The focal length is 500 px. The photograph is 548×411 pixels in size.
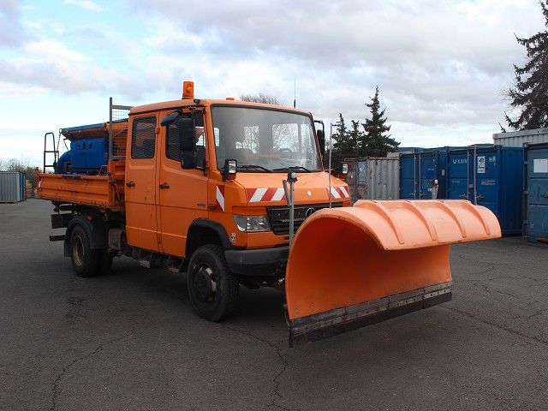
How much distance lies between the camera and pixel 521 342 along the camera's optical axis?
5105 mm

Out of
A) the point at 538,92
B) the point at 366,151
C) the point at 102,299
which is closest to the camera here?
the point at 102,299

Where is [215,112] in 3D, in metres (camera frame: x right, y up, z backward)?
(-0.68, 1.08, -5.77)

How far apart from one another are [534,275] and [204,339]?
6068 millimetres

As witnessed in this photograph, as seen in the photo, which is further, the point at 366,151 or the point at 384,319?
the point at 366,151

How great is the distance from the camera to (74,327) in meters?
5.80

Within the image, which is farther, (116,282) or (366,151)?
(366,151)

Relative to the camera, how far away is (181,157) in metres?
5.90

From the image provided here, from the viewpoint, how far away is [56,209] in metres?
9.61

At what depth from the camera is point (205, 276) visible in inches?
227

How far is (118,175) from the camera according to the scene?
7.20 metres

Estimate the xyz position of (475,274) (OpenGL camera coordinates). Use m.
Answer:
(3.46, -1.18, -8.55)

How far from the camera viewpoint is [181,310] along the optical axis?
6.48 m

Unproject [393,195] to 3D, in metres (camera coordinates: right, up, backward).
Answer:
(4.23, 0.35, -17.66)

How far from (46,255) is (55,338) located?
6.40 metres

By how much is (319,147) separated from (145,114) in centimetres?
239

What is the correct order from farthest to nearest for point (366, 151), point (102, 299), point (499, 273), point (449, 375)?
point (366, 151) > point (499, 273) > point (102, 299) > point (449, 375)

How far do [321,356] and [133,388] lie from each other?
175cm

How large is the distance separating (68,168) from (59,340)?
15.2 feet

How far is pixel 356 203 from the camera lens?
413 centimetres

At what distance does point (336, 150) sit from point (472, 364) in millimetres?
13444

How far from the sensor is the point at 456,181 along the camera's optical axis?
48.4ft

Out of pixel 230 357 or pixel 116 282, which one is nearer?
pixel 230 357
